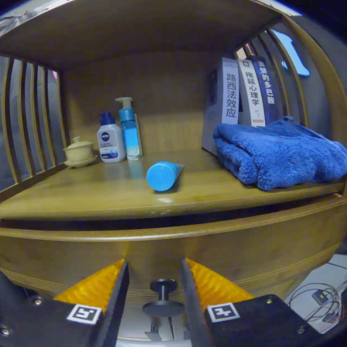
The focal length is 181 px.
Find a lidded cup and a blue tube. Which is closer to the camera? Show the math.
Lidded cup: pixel (80, 151), depth ≈ 40.1 cm
Blue tube: pixel (163, 175), depth ≈ 18.6 cm
Comparison: 18.6 < 40.1
Closer: blue tube
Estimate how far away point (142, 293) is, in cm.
14.9
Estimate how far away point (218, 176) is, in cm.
22.9
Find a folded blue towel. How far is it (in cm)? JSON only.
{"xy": [279, 155], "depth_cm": 14.8}
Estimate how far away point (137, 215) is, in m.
0.167
